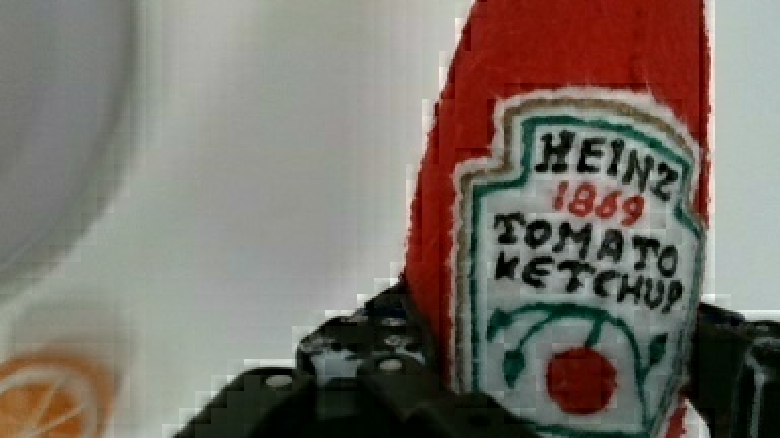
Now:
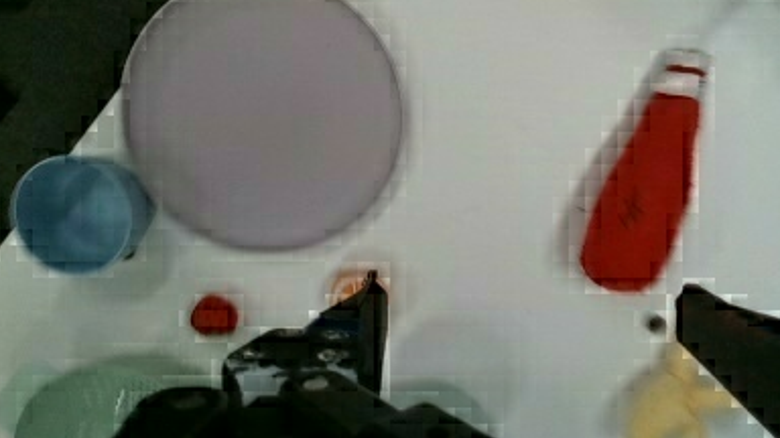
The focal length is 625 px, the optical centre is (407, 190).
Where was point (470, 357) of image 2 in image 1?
out of view
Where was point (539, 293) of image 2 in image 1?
out of view
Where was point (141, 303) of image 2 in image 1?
out of view
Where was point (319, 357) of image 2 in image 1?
on the gripper
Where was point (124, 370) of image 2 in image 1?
out of view
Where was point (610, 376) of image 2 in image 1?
out of view
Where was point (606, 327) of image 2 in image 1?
out of view
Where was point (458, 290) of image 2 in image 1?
out of view
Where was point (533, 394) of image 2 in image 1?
out of view
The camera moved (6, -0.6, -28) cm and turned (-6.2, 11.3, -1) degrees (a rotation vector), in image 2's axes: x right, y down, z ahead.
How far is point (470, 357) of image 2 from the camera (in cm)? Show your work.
Match in image 1: out of view, so can't triangulate
Estimated depth ≈ 51.7 cm
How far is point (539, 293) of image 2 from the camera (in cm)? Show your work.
Match in image 1: out of view, so can't triangulate
Estimated depth ≈ 52.1 cm
